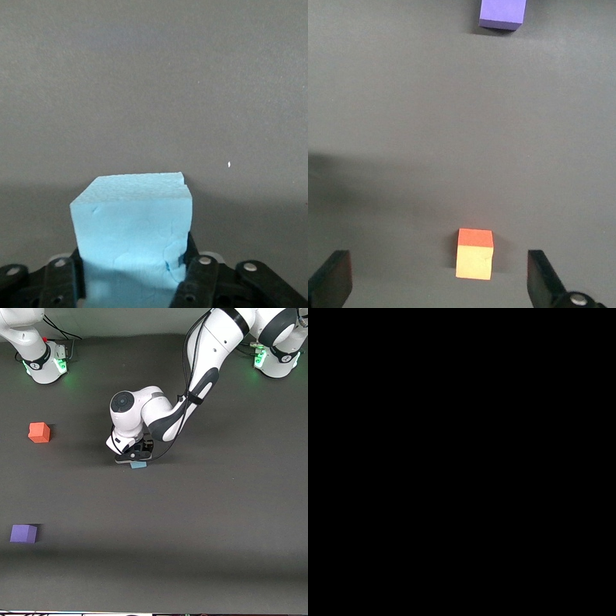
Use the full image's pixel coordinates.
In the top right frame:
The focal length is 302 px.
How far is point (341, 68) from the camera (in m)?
0.507
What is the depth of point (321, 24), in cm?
49.2
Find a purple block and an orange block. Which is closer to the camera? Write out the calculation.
Purple block: pixel (505, 2), depth ≈ 41.4 cm
Orange block: pixel (475, 255), depth ≈ 50.6 cm
Comparison: 41.4 < 50.6
Answer: purple block
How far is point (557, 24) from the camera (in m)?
0.470
